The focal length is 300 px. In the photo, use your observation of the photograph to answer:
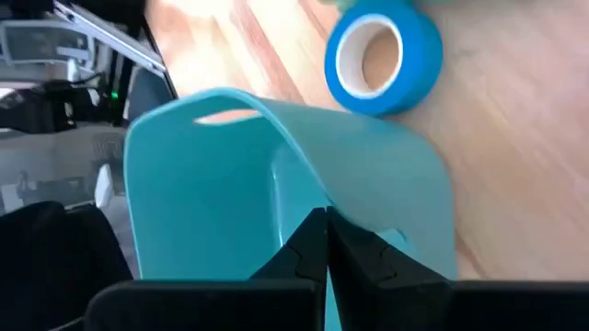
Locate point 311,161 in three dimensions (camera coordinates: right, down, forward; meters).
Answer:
(0.005, -0.002, 0.091)

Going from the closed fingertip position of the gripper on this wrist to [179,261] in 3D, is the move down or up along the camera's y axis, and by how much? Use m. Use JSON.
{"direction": "down", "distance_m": 0.051}

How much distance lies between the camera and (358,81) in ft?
0.601

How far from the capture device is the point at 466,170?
0.515ft

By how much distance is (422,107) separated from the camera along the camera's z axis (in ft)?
0.553

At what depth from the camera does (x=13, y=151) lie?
4.358ft

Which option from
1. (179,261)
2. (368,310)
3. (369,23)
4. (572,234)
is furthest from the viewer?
(179,261)

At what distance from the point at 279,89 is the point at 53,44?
330.8 cm

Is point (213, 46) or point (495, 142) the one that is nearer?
point (495, 142)

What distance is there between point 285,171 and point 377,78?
110mm

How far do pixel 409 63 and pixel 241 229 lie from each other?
18.6 centimetres

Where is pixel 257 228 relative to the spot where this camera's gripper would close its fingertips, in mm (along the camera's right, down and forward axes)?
(-46, 36, 160)

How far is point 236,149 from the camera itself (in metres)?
0.230

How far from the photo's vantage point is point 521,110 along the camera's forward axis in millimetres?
136

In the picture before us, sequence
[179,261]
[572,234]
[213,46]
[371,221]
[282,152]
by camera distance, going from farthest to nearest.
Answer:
1. [213,46]
2. [282,152]
3. [179,261]
4. [572,234]
5. [371,221]

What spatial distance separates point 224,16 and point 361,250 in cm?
30.1

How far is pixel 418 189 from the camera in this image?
132 millimetres

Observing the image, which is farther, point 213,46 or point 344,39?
point 213,46

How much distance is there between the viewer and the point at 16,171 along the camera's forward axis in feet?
4.311

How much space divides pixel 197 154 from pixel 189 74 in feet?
0.683

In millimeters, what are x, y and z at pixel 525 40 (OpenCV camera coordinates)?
(102, -57, 131)

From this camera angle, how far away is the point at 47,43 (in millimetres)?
2560

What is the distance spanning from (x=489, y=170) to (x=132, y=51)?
457 mm

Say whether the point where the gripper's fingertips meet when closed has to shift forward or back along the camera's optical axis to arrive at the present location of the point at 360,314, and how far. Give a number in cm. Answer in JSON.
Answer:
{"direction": "back", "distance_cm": 4.2}

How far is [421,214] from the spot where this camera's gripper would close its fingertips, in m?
0.049

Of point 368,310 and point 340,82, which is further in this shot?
point 340,82

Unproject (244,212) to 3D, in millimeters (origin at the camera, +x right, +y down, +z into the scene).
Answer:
(-45, 39, 260)
